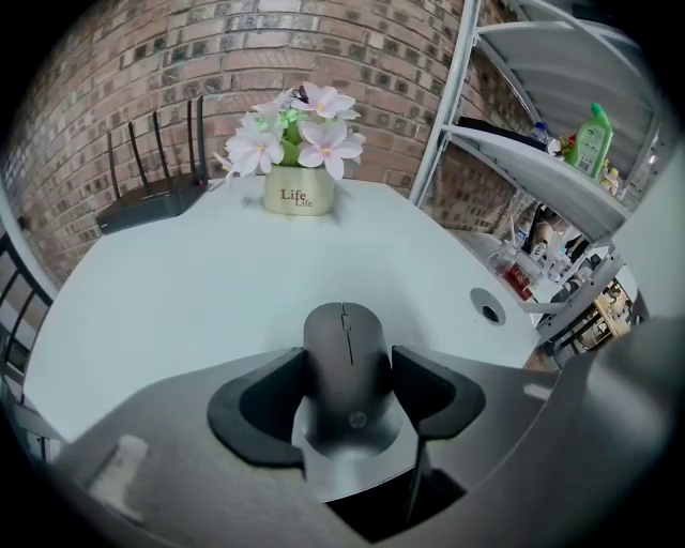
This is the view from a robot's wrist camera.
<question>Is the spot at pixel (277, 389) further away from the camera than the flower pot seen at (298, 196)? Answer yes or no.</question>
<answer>No</answer>
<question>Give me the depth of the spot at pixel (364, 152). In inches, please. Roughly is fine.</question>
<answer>18</answer>
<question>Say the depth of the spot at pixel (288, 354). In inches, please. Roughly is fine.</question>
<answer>4</answer>
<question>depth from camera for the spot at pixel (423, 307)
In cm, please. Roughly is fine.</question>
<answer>17</answer>
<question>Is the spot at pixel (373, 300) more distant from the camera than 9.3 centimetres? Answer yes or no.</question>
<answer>Yes</answer>
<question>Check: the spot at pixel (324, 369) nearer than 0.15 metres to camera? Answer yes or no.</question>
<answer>Yes</answer>
